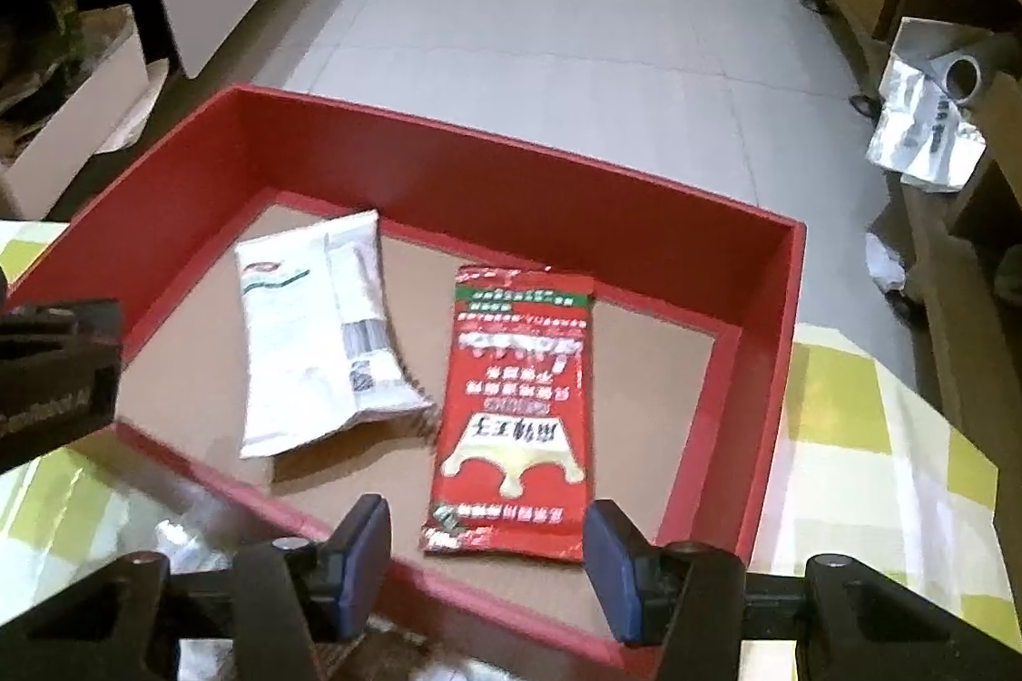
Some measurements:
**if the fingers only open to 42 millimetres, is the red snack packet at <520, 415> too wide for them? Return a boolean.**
True

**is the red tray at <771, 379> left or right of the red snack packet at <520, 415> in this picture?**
Right

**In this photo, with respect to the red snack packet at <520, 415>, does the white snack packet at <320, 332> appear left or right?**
Left

